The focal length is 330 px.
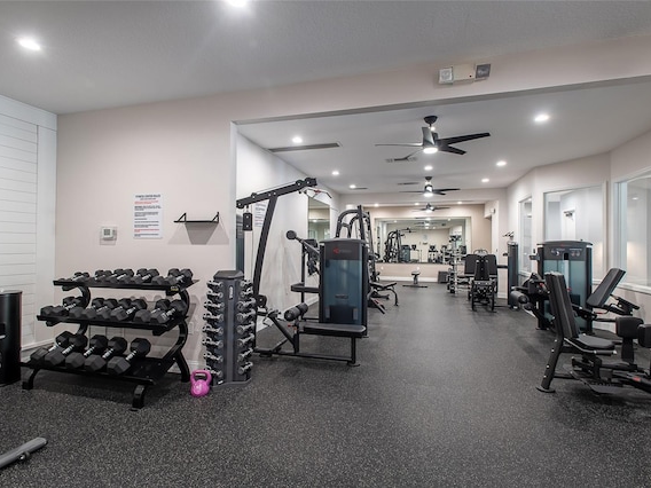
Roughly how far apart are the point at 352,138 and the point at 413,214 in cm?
690

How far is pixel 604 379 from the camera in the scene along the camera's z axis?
262 centimetres

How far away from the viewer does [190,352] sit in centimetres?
315

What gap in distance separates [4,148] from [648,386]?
6.11m

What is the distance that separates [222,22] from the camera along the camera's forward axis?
84.0 inches

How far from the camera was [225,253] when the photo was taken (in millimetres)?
3098

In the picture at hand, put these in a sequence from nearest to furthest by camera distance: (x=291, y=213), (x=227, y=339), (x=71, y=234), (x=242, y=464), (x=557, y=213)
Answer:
(x=242, y=464)
(x=227, y=339)
(x=71, y=234)
(x=291, y=213)
(x=557, y=213)

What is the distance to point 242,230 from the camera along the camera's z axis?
3.56m

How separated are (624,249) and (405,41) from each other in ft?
15.3

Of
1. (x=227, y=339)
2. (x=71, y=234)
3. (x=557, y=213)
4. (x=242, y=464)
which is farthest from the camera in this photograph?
(x=557, y=213)

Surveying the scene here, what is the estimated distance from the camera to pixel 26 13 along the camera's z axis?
2.05m

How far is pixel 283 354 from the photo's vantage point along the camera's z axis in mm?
3496

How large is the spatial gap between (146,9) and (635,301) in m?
6.08

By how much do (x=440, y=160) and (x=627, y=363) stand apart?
378cm

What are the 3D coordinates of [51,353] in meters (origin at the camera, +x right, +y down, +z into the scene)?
(-2.29, 0.91, 2.70)

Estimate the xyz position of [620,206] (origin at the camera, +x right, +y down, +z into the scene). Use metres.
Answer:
(4.33, -0.55, 4.79)

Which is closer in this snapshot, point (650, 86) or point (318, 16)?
point (318, 16)

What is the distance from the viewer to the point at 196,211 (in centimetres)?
316

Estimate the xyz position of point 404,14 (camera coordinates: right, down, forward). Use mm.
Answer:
(494, -1447, 2051)

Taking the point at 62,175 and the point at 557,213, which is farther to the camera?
the point at 557,213

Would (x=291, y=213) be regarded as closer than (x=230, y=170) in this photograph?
No

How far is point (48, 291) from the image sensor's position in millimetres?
3582

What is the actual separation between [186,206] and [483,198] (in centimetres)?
772
